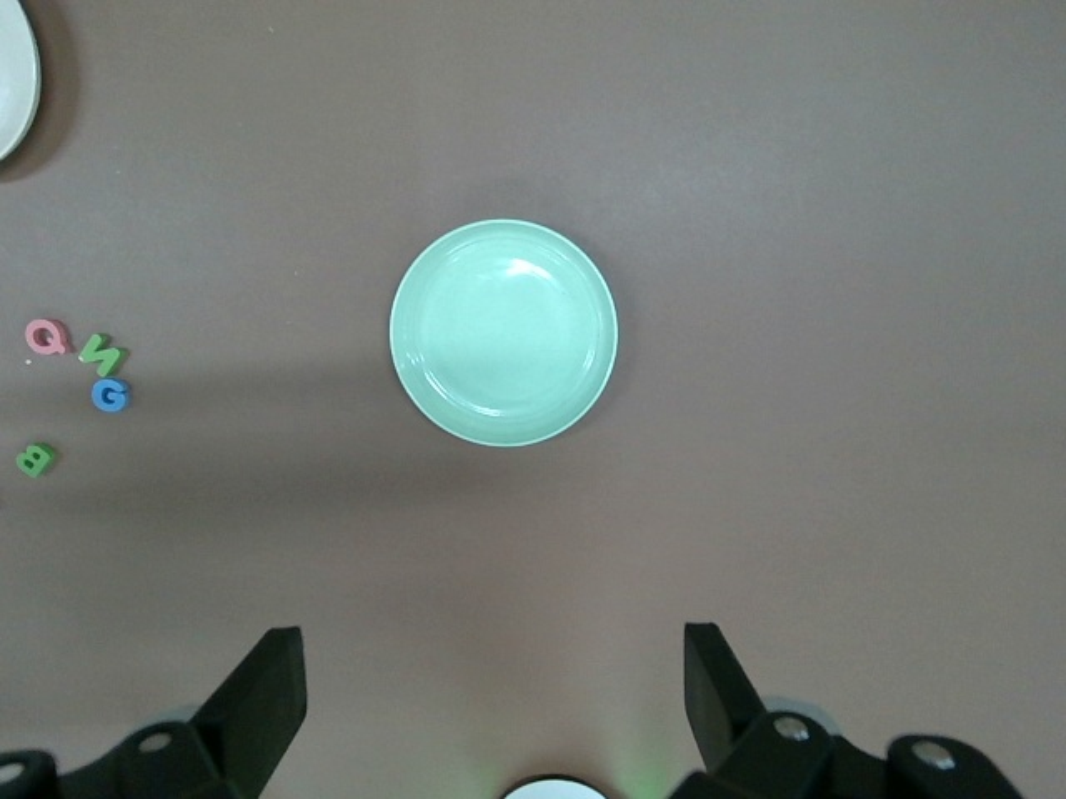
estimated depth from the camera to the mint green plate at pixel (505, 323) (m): 0.58
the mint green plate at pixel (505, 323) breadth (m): 0.20
